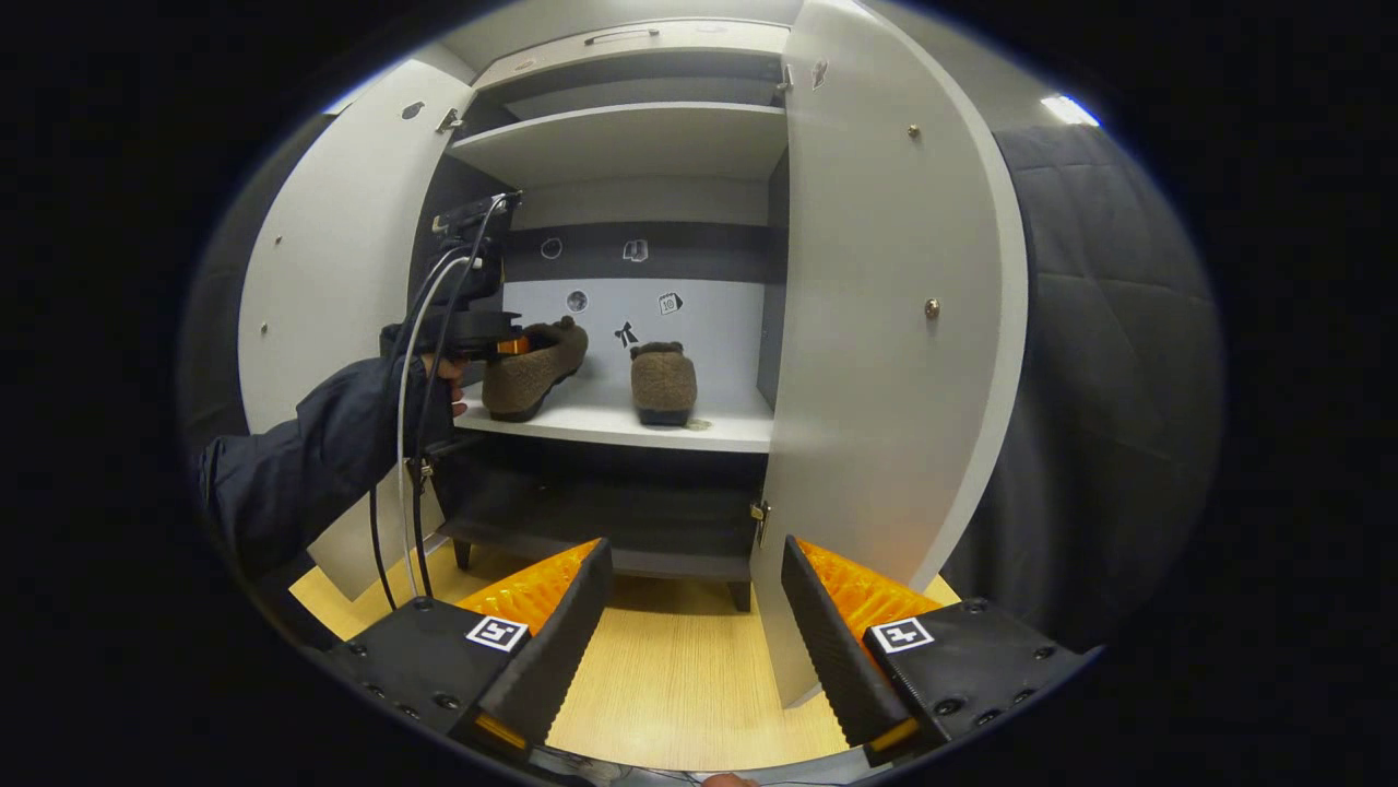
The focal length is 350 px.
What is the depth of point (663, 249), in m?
0.581
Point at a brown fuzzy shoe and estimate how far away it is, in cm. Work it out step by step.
Pixel: (662, 369)
Edge pixels: (631, 385), (696, 383)
Size in the image = sqrt((696 - 631)^2 + (385 - 383)^2) = 65 px
Actual size ≈ 7.4 cm
Distance = focal length * actual size / size in the image = 350 * 7.4 / 65 = 39.8 cm
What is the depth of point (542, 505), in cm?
50.5
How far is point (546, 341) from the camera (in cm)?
42.1
